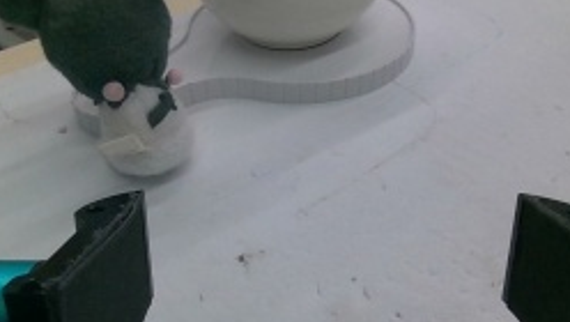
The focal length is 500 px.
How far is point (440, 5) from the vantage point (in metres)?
0.427

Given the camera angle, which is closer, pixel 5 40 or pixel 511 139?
pixel 511 139

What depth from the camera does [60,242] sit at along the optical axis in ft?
0.790

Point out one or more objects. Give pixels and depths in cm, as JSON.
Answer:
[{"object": "white sheet", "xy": [435, 198], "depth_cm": 25.9}, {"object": "small dark plush toy", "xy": [120, 49], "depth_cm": 23.0}]

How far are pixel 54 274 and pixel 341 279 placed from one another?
0.169m

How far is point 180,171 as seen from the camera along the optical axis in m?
0.278

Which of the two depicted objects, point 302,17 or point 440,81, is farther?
point 440,81

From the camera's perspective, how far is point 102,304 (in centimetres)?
7.6

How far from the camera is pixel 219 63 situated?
0.336m

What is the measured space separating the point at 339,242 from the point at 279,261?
1.20 inches

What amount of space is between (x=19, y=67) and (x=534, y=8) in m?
0.408

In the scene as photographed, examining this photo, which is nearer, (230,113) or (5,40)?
(230,113)

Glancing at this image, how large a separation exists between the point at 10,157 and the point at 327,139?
186 mm

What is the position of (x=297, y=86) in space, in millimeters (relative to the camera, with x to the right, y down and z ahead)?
(8, -46, 318)

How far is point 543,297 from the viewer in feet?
0.292

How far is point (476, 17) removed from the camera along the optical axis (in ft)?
1.342

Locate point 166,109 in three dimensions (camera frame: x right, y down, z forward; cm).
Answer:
(-5.9, -2.5, 24.9)

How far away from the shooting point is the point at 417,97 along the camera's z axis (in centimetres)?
32.7
